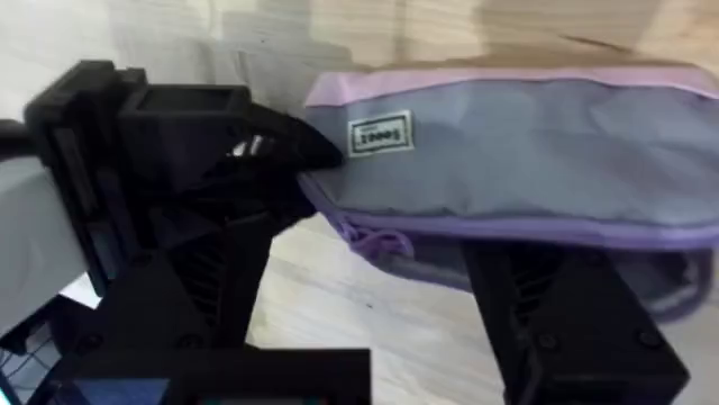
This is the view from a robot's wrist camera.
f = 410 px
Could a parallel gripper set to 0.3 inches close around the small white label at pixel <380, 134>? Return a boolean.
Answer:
false
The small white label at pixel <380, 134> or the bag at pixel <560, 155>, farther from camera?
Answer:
small white label
